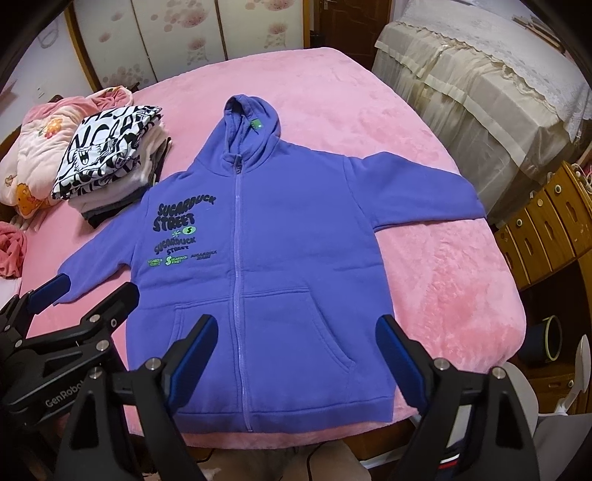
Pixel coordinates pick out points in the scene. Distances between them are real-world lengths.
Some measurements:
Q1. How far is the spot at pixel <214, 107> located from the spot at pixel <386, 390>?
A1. The direct distance between the spot at pixel <214, 107> and the spot at pixel <386, 390> works out to 93.7 centimetres.

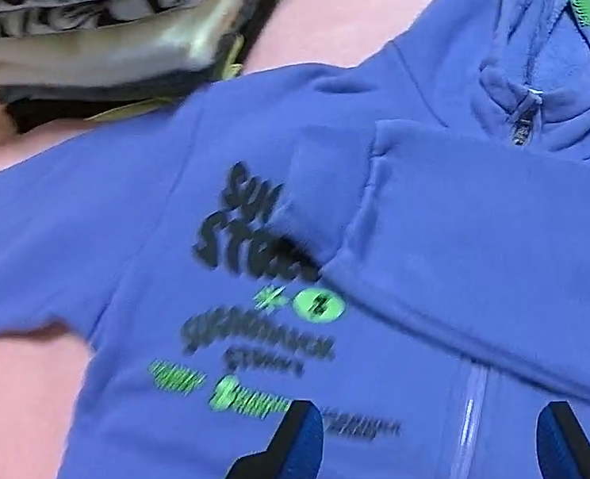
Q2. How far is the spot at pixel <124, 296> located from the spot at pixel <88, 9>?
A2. The direct distance between the spot at pixel <124, 296> and the spot at pixel <88, 9> works out to 20.5 centimetres.

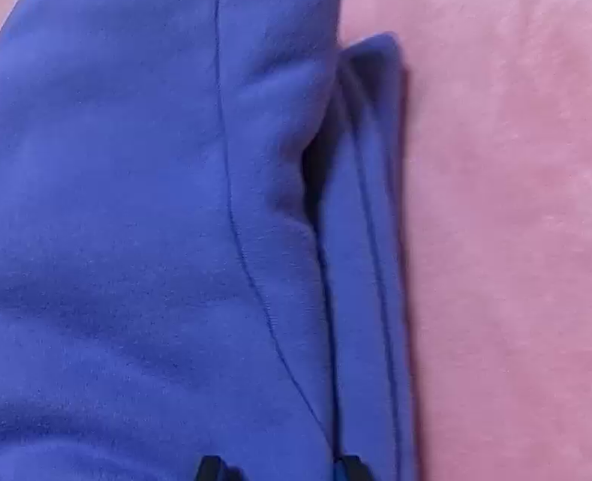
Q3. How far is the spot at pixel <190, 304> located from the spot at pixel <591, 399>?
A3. The direct distance between the spot at pixel <190, 304> and the spot at pixel <591, 399> works out to 13.9 centimetres.

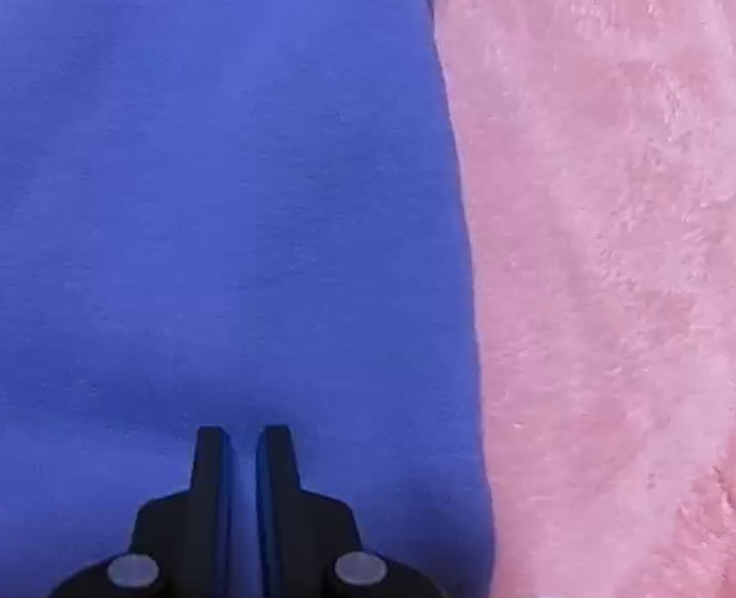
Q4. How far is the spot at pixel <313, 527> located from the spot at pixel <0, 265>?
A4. The direct distance between the spot at pixel <313, 527> and the spot at pixel <0, 265> works out to 7.7 centimetres.

